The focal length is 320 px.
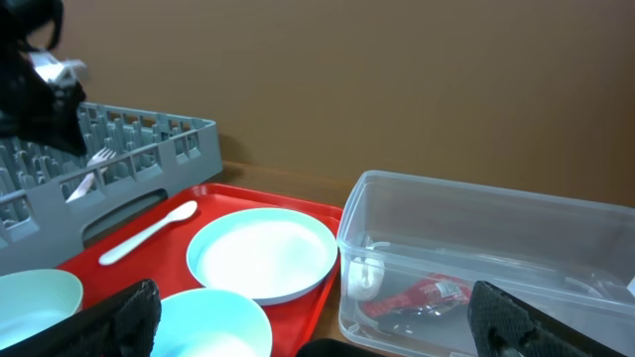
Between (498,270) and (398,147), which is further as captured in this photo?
(398,147)

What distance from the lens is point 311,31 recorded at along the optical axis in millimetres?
561

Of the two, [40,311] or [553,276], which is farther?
[553,276]

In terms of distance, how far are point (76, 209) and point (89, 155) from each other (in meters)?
0.347

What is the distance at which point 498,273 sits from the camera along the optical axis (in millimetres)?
399

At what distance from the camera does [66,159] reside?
0.576 metres

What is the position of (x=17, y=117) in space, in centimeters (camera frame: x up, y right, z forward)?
(6.9, -34.3, 36.8)

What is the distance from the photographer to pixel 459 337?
284 millimetres

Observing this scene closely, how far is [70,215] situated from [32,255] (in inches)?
2.19

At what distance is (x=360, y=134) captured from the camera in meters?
0.599

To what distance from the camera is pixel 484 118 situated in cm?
52.3

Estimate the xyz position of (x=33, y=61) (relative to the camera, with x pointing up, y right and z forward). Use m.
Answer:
(0.146, -0.354, 0.402)

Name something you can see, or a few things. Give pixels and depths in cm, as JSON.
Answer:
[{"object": "plate", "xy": [264, 255], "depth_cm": 41.2}, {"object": "tub", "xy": [497, 247], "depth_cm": 41.5}]

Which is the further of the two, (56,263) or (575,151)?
(575,151)

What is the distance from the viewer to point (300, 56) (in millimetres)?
583

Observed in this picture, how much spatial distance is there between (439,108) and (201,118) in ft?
1.585

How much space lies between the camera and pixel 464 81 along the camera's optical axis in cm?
51.3

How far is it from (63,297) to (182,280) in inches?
4.25
